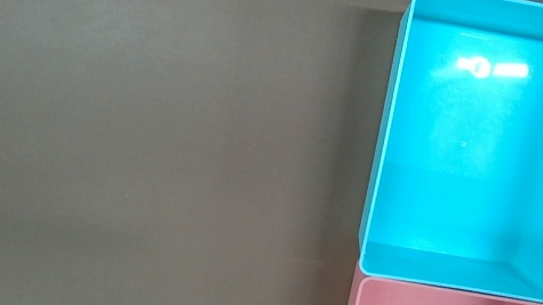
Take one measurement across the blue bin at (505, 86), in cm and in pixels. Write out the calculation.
True size ~ 32.2 cm
Edges: (467, 289), (525, 1)
Apparent size = sqrt((525 - 467)**2 + (289 - 1)**2) = 294 px
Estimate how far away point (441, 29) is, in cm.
55.2
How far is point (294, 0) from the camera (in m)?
0.542
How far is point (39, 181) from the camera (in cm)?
58.7
